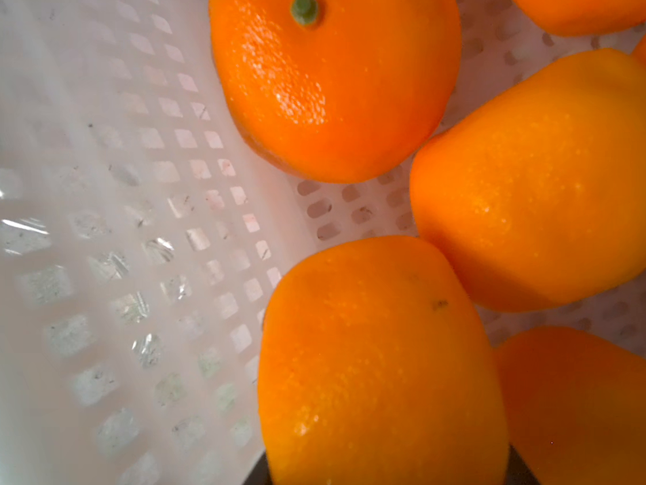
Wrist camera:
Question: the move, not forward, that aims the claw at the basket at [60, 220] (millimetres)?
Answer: 64 millimeters to the left, 55 millimeters up.

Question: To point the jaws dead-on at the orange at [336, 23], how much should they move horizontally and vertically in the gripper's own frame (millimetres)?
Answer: 11 millimeters to the left, 87 millimeters up.

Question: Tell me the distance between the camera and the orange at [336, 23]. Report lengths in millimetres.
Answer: 94 millimeters.

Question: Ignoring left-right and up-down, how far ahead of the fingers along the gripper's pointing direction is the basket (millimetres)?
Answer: 7 millimeters.

